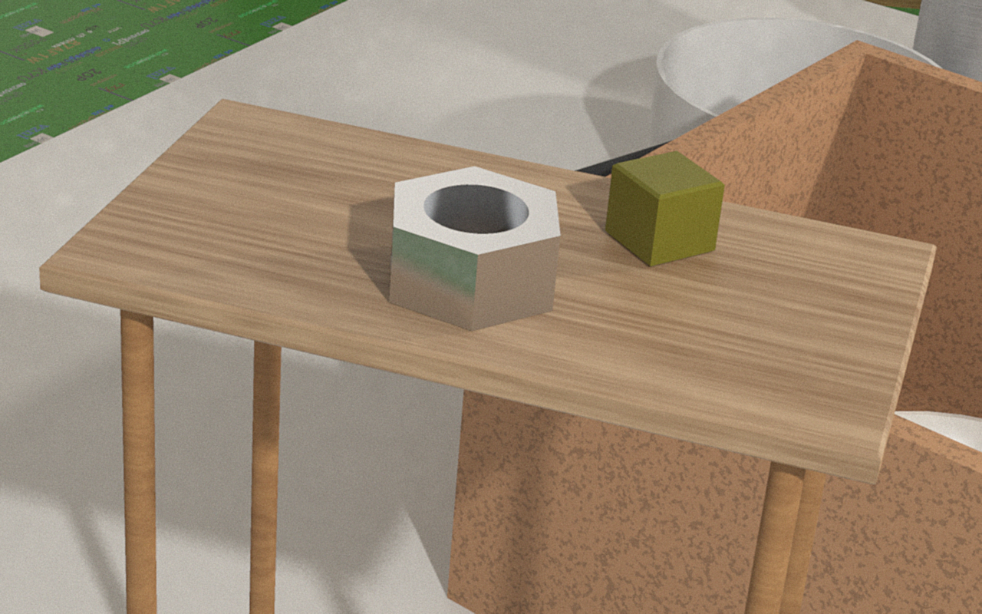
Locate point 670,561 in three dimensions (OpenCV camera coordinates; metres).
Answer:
(0.068, 0.097, 0.773)

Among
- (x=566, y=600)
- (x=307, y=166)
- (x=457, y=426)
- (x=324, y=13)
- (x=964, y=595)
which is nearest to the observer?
(x=307, y=166)

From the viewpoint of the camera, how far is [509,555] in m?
0.828

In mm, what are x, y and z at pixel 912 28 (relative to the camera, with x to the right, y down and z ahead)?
(305, -201, 1465)

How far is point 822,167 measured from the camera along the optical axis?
982 millimetres

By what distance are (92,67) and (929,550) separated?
8.846 ft

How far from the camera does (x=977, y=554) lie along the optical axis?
0.683 metres

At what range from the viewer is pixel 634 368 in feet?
1.503

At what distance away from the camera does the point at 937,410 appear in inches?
39.97

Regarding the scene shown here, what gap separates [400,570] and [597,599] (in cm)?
10.8

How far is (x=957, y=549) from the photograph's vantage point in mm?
687

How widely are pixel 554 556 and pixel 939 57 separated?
525 millimetres

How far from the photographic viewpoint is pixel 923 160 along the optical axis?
0.976m

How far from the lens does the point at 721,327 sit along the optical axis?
0.477m

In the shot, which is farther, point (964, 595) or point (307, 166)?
point (964, 595)

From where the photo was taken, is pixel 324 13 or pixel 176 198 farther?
pixel 324 13

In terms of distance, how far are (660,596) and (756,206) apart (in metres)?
0.229
